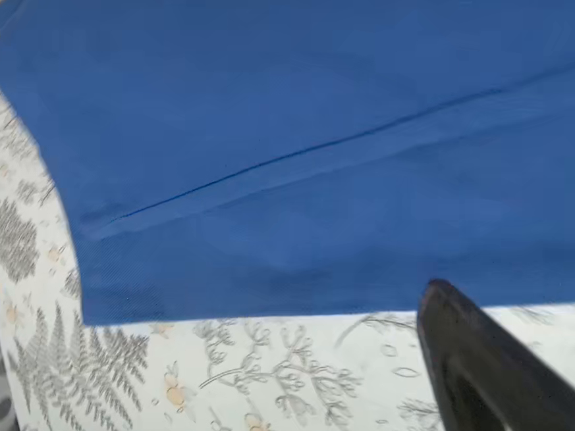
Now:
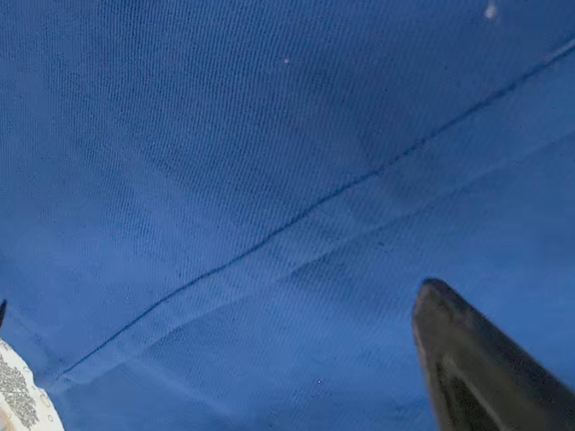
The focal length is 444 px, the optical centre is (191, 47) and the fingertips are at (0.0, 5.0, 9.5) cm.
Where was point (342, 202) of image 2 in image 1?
[465, 106]
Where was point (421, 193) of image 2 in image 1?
[523, 109]
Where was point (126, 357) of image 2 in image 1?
[197, 209]
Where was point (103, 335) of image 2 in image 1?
[181, 189]
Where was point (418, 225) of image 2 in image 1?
[508, 130]
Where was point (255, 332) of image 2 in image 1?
[343, 196]
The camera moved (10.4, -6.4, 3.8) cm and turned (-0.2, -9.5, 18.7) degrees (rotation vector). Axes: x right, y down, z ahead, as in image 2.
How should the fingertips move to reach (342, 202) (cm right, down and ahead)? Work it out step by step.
In image 1: (465, 106)
Lens distortion: small
Corrected for the turn = (465, 106) rotated by (0.2, 9.5, -18.7) degrees = (583, -4)
Disparity in x = 583 - 342 = 241 px
Pixels from centre = 583 - 191 = 392 px
Depth = (focal length * move right - pixels from centre * move ahead) / disparity = (444 * 10.4 - 392 * 3.8) / 241 = (4617.6 - 1489.6) / 241 = 3128 / 241 = 13.0 cm
Right of the camera: about 4.4 cm
Down from the camera: about 4.2 cm
Offset = (right, down, depth) - fingertips = (4.4, 4.2, 13.0) - (0.0, 5.0, 9.5) = (4.4, -0.8, 3.5) cm
Between the fingers? no
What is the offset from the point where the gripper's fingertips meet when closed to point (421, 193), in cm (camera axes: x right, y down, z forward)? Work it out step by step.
In image 1: (523, 109)
Lens distortion: small
Corrected for the turn = (523, 109) rotated by (0.2, 9.5, -18.7) degrees = (657, -23)
Disparity in x = 657 - 421 = 236 px
Pixels from centre = 657 - 191 = 466 px
Depth = (focal length * move right - pixels from centre * move ahead) / disparity = (444 * 10.4 - 466 * 3.8) / 236 = (4617.6 - 1770.8) / 236 = 2846.8 / 236 = 12.1 cm
Right of the camera: about 6.3 cm
Down from the camera: about 3.7 cm
Offset = (right, down, depth) - fingertips = (6.3, 3.7, 12.1) - (0.0, 5.0, 9.5) = (6.3, -1.3, 2.6) cm
Between the fingers? no
